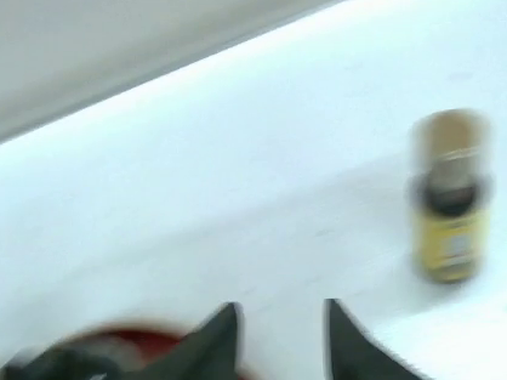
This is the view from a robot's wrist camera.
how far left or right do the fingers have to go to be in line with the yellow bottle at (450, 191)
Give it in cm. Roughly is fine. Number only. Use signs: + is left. -8
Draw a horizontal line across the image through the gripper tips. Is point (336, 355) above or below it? below
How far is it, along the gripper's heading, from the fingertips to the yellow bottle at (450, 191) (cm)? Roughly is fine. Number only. 9
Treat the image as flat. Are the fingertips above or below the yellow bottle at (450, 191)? below
